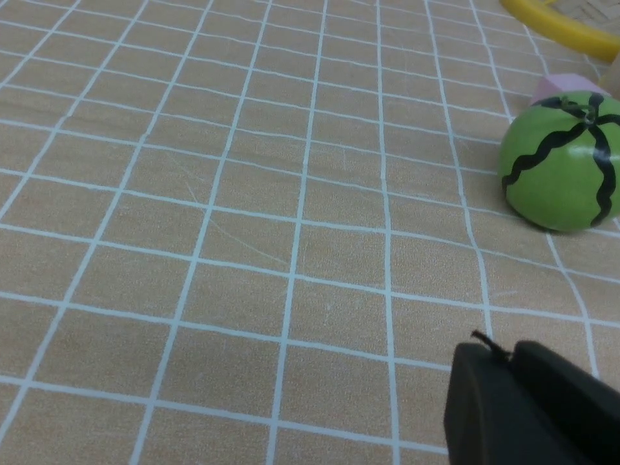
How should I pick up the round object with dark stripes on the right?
Grip it gently around its sides so that it doesn't roll away.
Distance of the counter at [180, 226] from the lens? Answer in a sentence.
It's 300 mm away.
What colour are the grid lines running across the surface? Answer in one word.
White
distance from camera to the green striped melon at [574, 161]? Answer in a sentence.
It's roughly 312 mm from the lens.
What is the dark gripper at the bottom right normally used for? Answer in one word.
Grasping
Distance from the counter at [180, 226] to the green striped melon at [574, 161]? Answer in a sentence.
The distance is about 207 mm.
